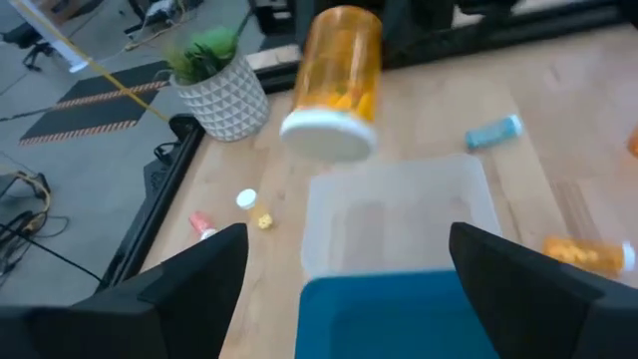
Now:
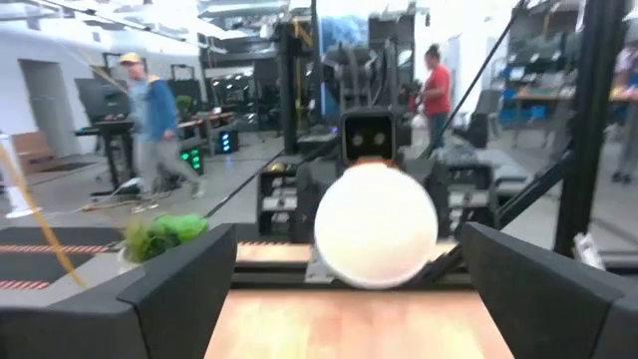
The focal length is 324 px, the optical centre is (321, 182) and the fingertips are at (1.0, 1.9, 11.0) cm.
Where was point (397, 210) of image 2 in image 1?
out of view
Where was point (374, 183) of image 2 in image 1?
out of view
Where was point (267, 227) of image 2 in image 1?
[271, 26]
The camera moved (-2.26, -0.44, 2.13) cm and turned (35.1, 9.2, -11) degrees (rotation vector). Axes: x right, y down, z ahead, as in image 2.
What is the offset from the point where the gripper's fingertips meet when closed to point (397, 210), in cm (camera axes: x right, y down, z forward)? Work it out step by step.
In image 1: out of view, so can't triangulate
Estimated depth: about 11.3 cm
Right of the camera = (x - centre x) * depth / focal length = (397 - 321) * 11.3 / 324 = 2.7 cm
Down from the camera = (y - centre y) * depth / focal length = (210 - 182) * 11.3 / 324 = 1.0 cm
Offset = (right, down, depth) - fingertips = (2.7, 1.0, 11.3) - (1.0, 1.9, 11.0) = (1.7, -0.9, 0.3) cm
Is that point where the fingertips would close? maybe
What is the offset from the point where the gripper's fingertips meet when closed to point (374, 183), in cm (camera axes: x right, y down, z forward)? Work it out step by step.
In image 1: out of view, so can't triangulate
Estimated depth: about 11.5 cm
Right of the camera = (x - centre x) * depth / focal length = (374 - 321) * 11.5 / 324 = 1.9 cm
Down from the camera = (y - centre y) * depth / focal length = (183 - 182) * 11.5 / 324 = 0.0 cm
Offset = (right, down, depth) - fingertips = (1.9, 0.0, 11.5) - (1.0, 1.9, 11.0) = (0.9, -1.9, 0.5) cm
Is that point where the fingertips would close? maybe
